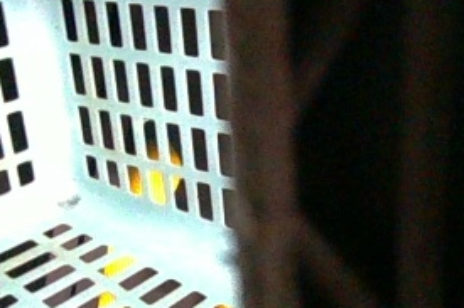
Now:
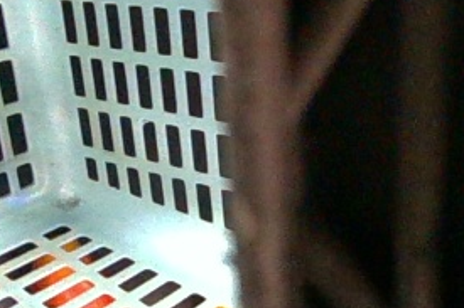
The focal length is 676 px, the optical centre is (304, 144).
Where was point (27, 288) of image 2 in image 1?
[27, 286]
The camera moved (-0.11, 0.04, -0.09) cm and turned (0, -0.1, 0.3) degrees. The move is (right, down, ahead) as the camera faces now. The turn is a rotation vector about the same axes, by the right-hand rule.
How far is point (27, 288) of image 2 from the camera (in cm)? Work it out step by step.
Same point in image 1: (27, 286)
Lens distortion: small
Without the rotation = (27, 286) rotated by (0, 0.1, -0.3) degrees = (29, 287)
Parallax in x = 29 − 27 = 2 px, too small to triangulate
Depth by eye ≈ 30.1 cm
